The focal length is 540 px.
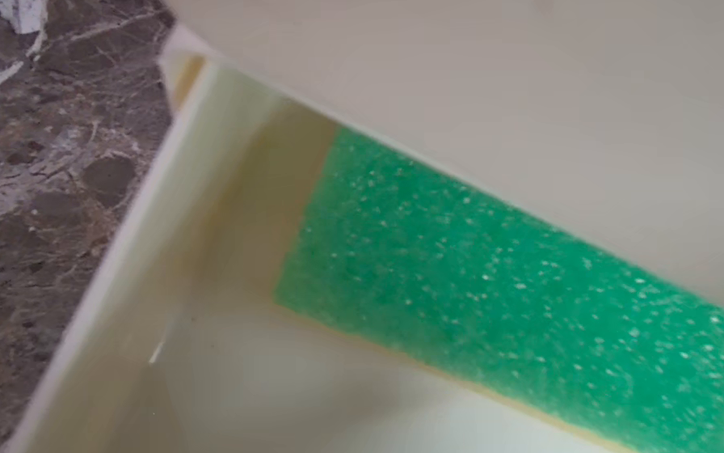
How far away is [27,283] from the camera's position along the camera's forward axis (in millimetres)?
190

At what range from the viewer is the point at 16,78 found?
20.1 cm

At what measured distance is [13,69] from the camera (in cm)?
20.1

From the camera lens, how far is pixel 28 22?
206 mm

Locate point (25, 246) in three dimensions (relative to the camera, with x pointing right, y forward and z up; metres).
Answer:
(-0.111, 0.192, -0.006)

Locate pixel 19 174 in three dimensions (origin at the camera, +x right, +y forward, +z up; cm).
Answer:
(-11.5, 19.6, 1.7)

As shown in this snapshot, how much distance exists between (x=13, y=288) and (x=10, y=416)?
0.038 metres

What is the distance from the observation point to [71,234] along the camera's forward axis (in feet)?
0.641

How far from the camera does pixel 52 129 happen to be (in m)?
0.201

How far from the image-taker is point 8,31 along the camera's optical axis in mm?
204

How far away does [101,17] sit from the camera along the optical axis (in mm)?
212
